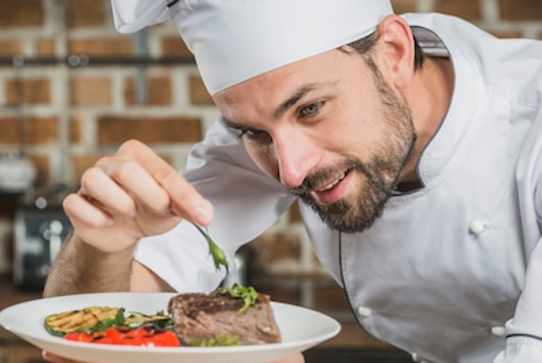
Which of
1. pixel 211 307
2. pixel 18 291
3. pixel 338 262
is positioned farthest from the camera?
pixel 18 291

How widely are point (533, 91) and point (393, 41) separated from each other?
0.18m

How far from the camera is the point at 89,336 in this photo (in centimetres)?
106

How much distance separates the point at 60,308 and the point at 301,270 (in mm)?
1509

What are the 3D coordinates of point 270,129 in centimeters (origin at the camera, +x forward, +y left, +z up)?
(125, 0, 6)

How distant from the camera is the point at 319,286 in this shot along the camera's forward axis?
2520 mm

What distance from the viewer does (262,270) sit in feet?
8.43

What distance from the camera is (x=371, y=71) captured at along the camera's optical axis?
4.39 feet

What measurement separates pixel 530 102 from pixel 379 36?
196 mm

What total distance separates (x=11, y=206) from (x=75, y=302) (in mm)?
1582

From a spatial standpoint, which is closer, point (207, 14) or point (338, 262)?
point (207, 14)

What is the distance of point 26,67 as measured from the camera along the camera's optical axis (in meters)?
2.70

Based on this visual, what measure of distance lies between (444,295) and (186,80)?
4.29 ft

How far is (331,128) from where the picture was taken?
128 centimetres

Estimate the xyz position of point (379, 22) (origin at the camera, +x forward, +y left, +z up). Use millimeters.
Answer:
(1380, -128, 186)

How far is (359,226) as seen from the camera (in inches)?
52.3

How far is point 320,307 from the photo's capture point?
2.33m

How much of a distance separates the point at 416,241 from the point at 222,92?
0.33 metres

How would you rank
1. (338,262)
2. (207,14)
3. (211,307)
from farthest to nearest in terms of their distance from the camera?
1. (338,262)
2. (207,14)
3. (211,307)

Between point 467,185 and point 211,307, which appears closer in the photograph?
point 211,307

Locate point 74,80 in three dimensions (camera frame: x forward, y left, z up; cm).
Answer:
(269, 44, 23)

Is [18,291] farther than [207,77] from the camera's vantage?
Yes

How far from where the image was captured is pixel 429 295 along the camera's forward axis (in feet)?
4.86
